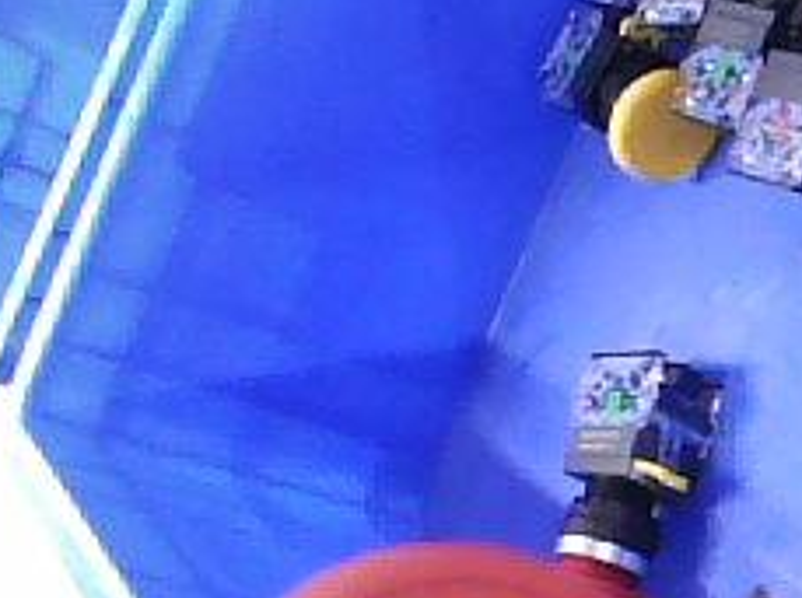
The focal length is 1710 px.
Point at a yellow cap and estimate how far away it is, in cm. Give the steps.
Pixel: (656, 145)
Opposite edges: (628, 89), (685, 177)
Apparent size = √((685 − 628)² + (177 − 89)²) = 105 px
Actual size ≈ 3.8 cm
Depth = focal length × actual size / apparent size = 1710 × 3.8 / 105 = 61.9 cm
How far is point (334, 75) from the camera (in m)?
0.626
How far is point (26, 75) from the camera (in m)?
1.084
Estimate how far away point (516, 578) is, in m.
0.110
